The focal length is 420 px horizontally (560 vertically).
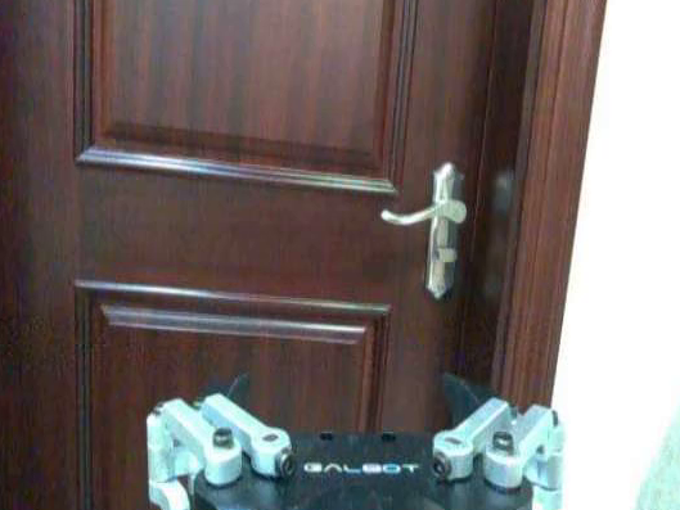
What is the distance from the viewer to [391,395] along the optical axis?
648 millimetres

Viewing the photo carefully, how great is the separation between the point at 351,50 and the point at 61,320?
491 millimetres

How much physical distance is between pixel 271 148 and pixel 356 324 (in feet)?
0.742

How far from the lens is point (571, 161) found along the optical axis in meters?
0.501

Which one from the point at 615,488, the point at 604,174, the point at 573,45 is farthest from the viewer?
the point at 615,488

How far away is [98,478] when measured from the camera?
616 millimetres

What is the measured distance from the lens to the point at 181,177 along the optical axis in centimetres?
56.3

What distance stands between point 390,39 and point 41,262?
20.79 inches

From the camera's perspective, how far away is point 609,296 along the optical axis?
559mm

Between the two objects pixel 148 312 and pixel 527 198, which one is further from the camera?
pixel 148 312

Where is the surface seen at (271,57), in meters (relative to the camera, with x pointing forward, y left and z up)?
(0.555, 0.092, 0.198)

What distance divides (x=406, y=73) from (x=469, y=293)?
250 millimetres

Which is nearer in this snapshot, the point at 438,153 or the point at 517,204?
the point at 517,204

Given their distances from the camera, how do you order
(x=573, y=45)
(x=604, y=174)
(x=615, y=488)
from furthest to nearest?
(x=615, y=488)
(x=604, y=174)
(x=573, y=45)

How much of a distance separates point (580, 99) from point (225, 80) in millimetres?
438

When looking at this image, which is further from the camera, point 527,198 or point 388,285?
point 388,285

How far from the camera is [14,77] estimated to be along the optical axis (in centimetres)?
52.1

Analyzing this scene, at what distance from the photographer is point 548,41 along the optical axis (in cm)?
48.7

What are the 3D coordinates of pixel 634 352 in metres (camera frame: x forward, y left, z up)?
(0.571, -0.392, -0.098)

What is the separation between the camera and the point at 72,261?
1.846 ft

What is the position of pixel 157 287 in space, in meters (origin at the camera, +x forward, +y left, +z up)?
(0.580, 0.256, -0.034)

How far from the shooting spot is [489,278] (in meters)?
0.566

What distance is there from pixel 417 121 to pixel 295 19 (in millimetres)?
196
